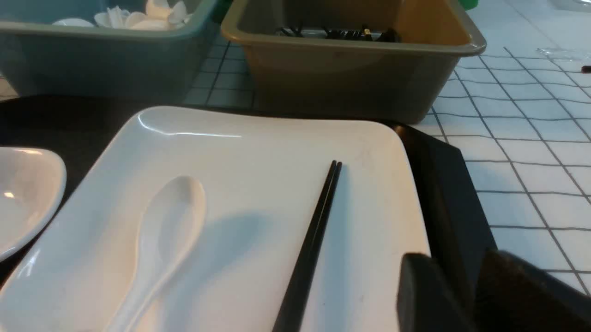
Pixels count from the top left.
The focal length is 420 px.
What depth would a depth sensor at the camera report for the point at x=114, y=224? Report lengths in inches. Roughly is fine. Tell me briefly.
The scene depth at the point at x=114, y=224 is 12 inches.
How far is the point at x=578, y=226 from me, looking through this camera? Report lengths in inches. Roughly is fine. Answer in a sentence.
From where the picture was taken, the point at x=578, y=226 is about 13 inches away.
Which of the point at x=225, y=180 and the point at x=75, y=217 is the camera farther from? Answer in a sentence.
When the point at x=225, y=180 and the point at x=75, y=217 are compared by camera distance, the farther is the point at x=225, y=180.
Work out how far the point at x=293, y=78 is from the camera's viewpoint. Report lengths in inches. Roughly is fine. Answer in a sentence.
The distance between the lens and the point at x=293, y=78 is 16 inches.
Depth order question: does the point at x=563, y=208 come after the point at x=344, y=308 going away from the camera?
Yes.
